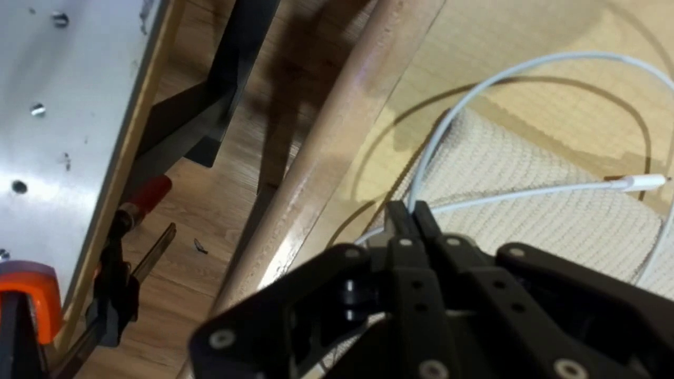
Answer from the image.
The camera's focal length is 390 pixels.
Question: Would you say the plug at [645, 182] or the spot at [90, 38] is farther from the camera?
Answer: That's the plug at [645, 182].

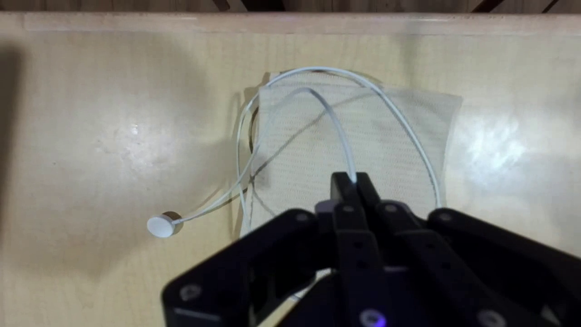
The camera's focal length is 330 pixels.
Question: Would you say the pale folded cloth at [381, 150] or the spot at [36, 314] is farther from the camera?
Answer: That's the spot at [36, 314].

